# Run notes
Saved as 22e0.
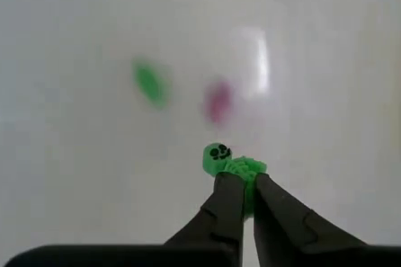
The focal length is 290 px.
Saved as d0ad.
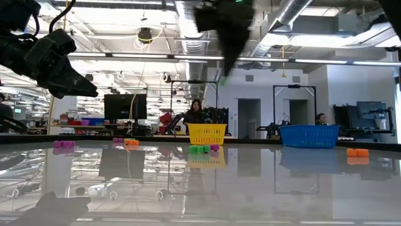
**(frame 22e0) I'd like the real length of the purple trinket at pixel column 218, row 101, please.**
1.4 in

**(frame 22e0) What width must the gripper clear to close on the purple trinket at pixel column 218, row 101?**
0.8 in

